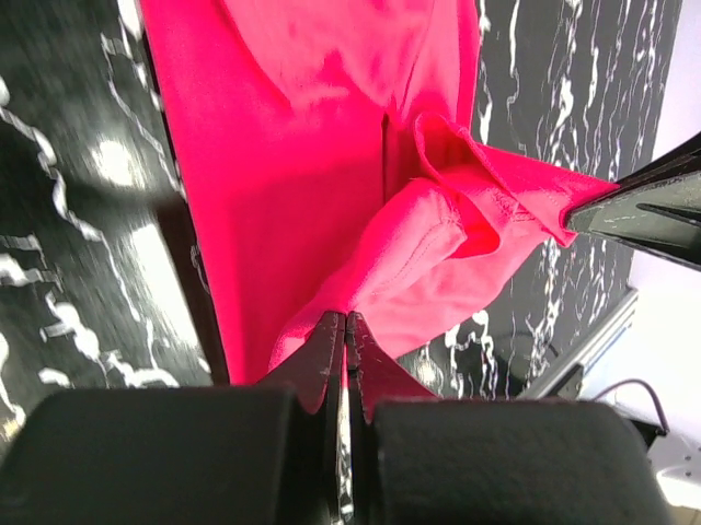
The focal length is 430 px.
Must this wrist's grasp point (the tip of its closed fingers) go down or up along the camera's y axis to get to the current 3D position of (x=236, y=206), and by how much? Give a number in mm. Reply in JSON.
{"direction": "up", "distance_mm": 50}

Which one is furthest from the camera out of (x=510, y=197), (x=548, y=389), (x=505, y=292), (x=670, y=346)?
(x=670, y=346)

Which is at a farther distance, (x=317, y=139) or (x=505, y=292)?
(x=505, y=292)

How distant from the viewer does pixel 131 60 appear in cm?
17.2

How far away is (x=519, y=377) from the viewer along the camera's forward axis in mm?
525

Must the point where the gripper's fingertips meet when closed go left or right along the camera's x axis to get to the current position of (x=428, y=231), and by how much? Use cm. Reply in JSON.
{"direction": "right", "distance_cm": 4.0}

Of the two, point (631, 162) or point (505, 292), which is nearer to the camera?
point (505, 292)

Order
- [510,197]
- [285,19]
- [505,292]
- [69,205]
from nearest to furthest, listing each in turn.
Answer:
[69,205] → [285,19] → [510,197] → [505,292]

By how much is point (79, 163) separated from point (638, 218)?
273mm

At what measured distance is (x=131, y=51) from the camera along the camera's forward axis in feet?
0.560

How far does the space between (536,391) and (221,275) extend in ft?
1.646

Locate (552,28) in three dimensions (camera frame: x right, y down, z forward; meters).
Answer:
(0.166, -0.197, 0.350)

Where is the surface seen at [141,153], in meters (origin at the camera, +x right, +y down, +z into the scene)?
(-0.092, -0.049, 0.185)

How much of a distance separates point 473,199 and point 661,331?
2.408ft

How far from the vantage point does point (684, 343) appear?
0.731 meters

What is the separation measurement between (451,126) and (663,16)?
1.412 ft

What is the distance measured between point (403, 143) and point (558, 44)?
8.33 inches

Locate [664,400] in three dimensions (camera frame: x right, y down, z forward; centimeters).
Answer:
(59.4, 25.6, 80.4)

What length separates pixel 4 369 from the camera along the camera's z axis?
0.176 metres

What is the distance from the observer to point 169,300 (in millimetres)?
212

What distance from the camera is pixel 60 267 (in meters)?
0.178

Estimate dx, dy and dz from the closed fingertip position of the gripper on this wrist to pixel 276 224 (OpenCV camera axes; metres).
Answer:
(-0.039, -0.042, 0.083)

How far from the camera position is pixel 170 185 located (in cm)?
19.6

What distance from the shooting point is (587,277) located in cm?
56.9

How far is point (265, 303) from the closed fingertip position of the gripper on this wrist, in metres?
0.105

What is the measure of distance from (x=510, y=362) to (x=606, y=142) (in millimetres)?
275

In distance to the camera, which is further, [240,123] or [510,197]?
[510,197]
